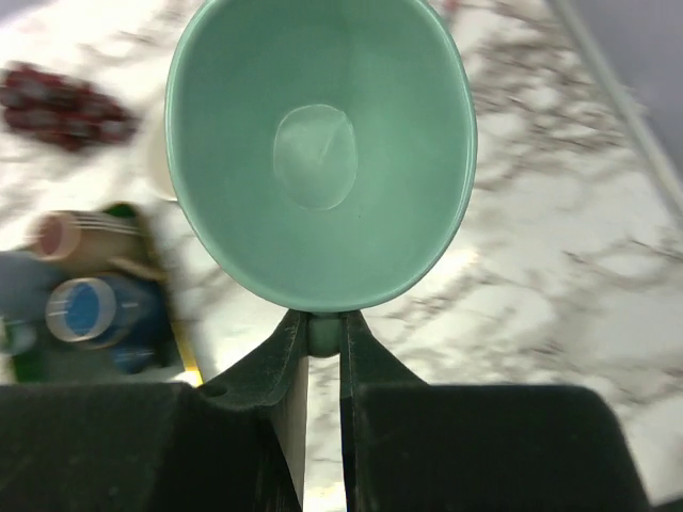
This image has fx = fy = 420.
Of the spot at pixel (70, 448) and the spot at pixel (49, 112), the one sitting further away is the spot at pixel (49, 112).
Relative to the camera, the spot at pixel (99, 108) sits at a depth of 15.7 in.
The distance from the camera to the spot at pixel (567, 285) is 13.9 in.
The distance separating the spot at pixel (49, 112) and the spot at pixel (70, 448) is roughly 18.6 in.
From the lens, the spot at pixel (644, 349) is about 13.2 in away.
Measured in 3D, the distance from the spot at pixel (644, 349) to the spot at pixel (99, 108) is 20.9 in.
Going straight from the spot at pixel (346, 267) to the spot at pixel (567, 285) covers 11.1 in.
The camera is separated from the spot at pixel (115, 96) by 17.9 in.
